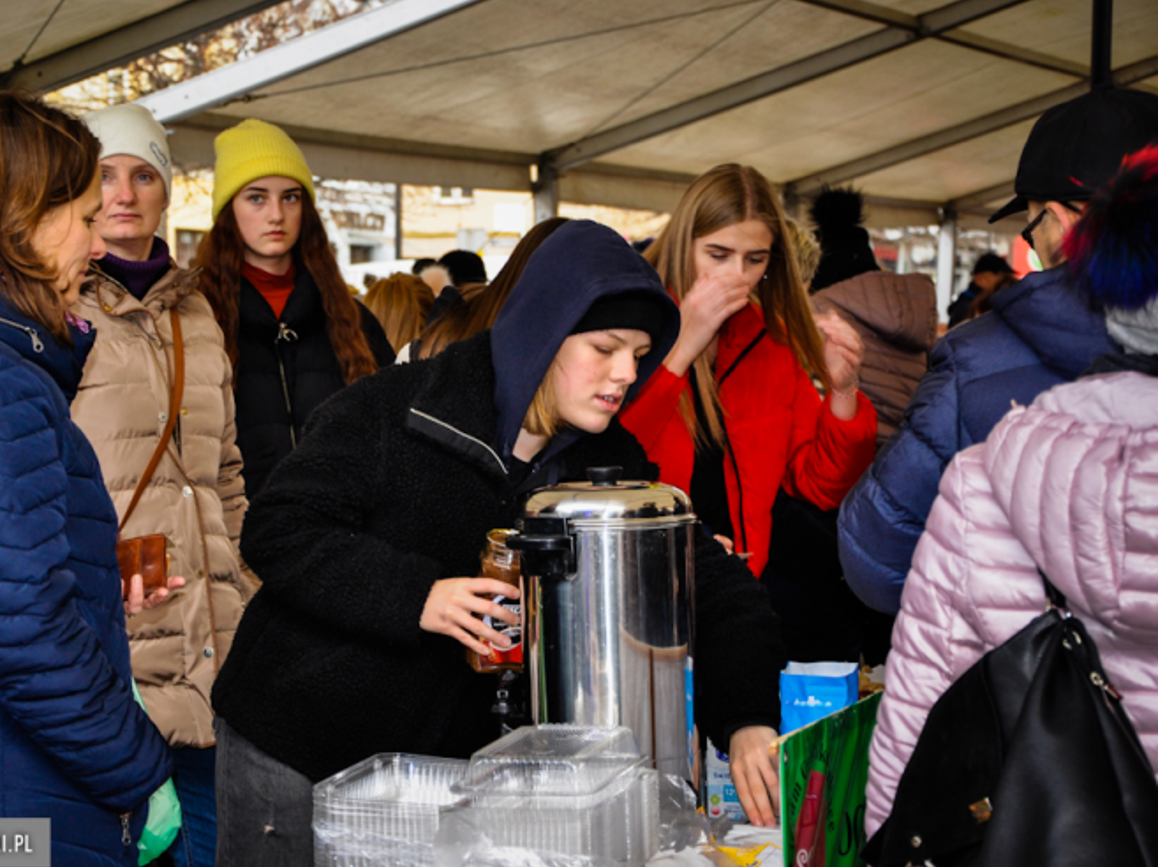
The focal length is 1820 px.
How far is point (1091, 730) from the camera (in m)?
1.98
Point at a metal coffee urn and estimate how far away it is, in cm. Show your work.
Location: (612, 608)
Endpoints: (591, 471), (661, 770)
Size in the image = √((661 − 591)² + (770 − 471)²) = 307 px
Actual size ≈ 39.2 cm
Depth = focal length × actual size / size in the image = 1820 × 39.2 / 307 = 232.4 cm
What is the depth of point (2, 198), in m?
2.43
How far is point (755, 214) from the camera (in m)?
3.28
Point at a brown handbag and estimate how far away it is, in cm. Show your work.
Location: (154, 547)
Endpoints: (147, 592), (178, 314)
Size in the image = √((178 − 147)² + (592 − 314)²) = 280 px
Actual size ≈ 44.1 cm
Depth = focal length × actual size / size in the image = 1820 × 44.1 / 280 = 286.6 cm
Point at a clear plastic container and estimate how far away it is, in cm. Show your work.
Location: (550, 762)
Endpoints: (453, 788), (637, 749)
Size in the image = √((637 − 453)² + (788 − 749)²) = 188 px
Actual size ≈ 21.8 cm
Depth = focal length × actual size / size in the image = 1820 × 21.8 / 188 = 211.0 cm
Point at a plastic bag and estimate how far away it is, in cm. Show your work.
Location: (157, 815)
Endpoints: (134, 681), (159, 855)
Size in the image = √((159 − 134)² + (855 − 681)²) = 176 px
Actual size ≈ 25.0 cm
Depth = focal length × actual size / size in the image = 1820 × 25.0 / 176 = 258.5 cm
